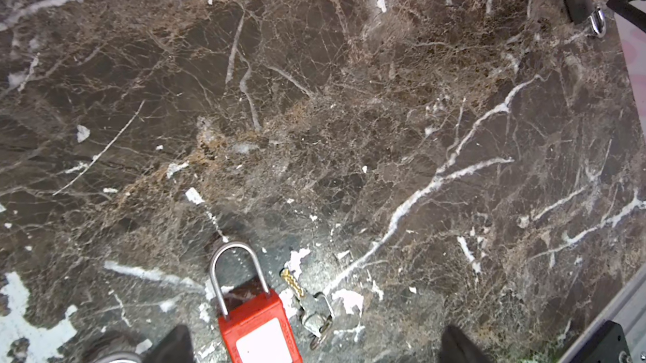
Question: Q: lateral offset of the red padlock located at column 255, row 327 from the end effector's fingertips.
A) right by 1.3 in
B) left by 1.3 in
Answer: B

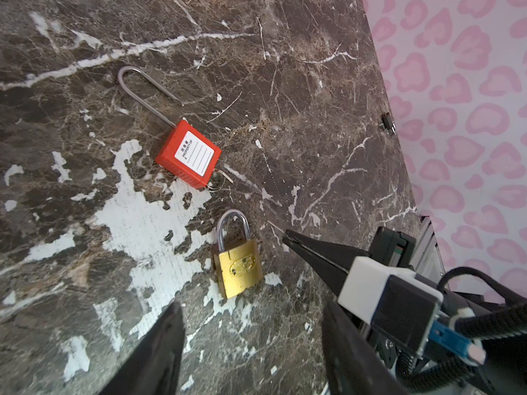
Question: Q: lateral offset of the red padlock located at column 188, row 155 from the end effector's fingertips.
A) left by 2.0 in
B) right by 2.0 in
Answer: A

